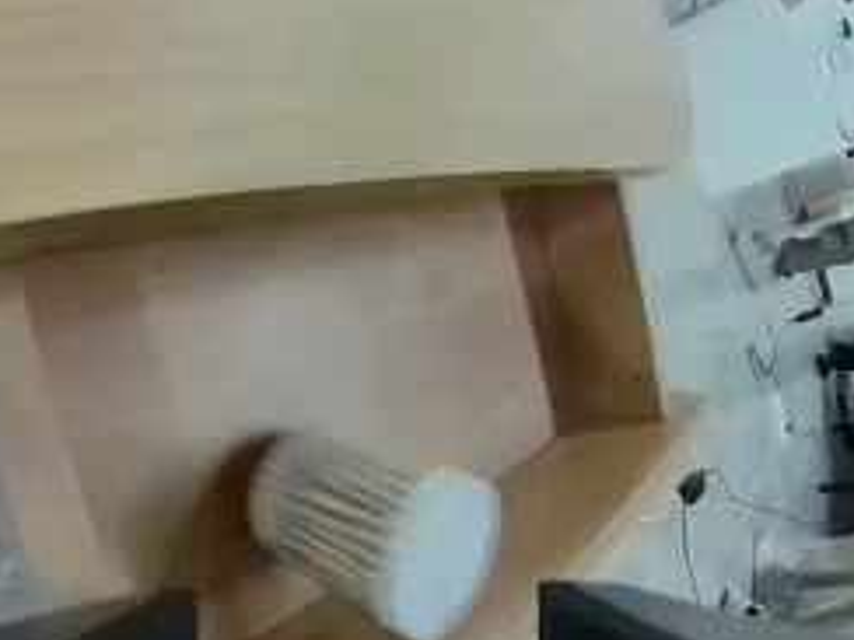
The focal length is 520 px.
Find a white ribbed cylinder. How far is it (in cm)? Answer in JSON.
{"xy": [404, 547], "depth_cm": 14.3}
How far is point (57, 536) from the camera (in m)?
0.105
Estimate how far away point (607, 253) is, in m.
0.315
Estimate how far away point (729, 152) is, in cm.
178.9
